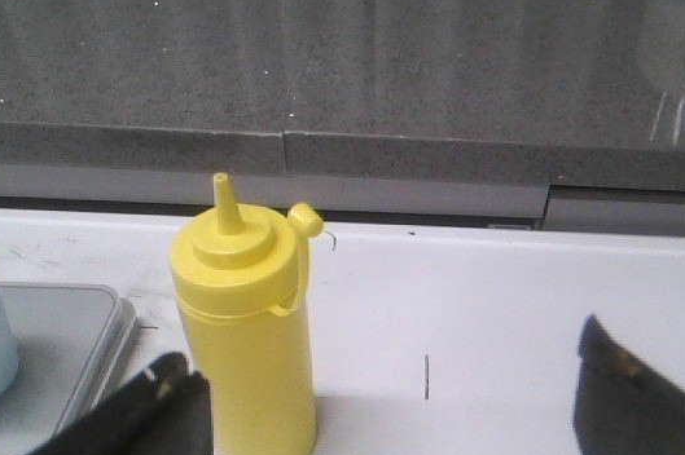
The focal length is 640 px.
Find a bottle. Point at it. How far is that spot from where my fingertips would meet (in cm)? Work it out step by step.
Where the fingertips would meet: at (391, 393), depth ~ 11.7 cm
Bottle: at (240, 259), depth ~ 28.3 cm
Forward = object depth - fingertip depth = 28.3 - 11.7 = 16.6 cm
Right of the fingertips ~ -6.3 cm
Down from the fingertips ~ -1.4 cm
Total distance = sqrt(forward**2 + right**2 + down**2) = sqrt(16.6**2 + (-6.3)**2 + (-1.4)**2) = 17.8 cm
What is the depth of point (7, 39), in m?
0.65
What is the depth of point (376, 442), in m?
0.40
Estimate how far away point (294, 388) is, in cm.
34.1
